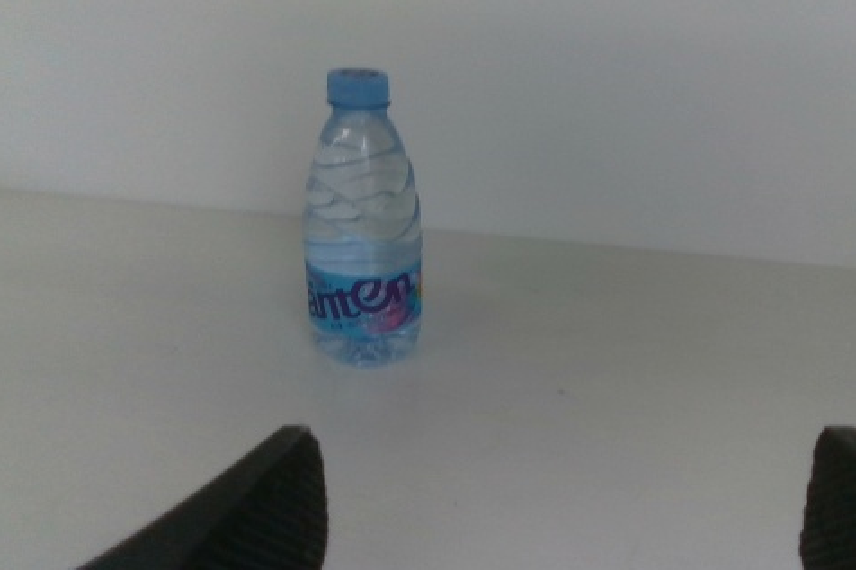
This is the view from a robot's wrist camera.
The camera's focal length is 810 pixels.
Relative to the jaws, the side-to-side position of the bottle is 9.9 centimetres left.
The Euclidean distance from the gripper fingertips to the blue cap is 34.7 centimetres.
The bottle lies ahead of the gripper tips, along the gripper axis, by 32.5 centimetres.
